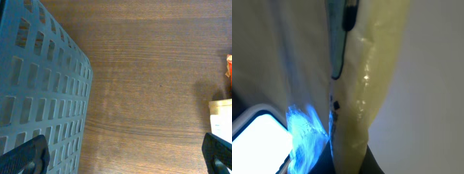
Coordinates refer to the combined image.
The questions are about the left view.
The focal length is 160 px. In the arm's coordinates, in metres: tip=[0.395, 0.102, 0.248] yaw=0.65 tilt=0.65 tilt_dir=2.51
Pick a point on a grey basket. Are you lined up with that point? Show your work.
Grey basket: at (24, 82)
Going straight down, the gripper lands at: (150, 121)
Offset right in the image ≈ -0.110 m
Offset up in the image ≈ 0.047 m
Image right, in the arm's axes = (cos(yaw), sin(yaw)) = (cos(0.65), sin(0.65)) = (0.796, 0.605)
Image up, in the arm's axes = (-sin(yaw), cos(yaw)) = (-0.605, 0.796)
Move = offset right × image right + offset up × image up = -0.110 × (0.796, 0.605) + 0.047 × (-0.605, 0.796) = (-0.116, -0.029) m
New position = tip + move = (0.395, 0.102) + (-0.116, -0.029) = (0.279, 0.073) m
Length of the move = √((-0.116)² + (-0.029)²) = 0.120 m
Lined up (within 0.02 m)? 0.120 ≥ 0.02, so no
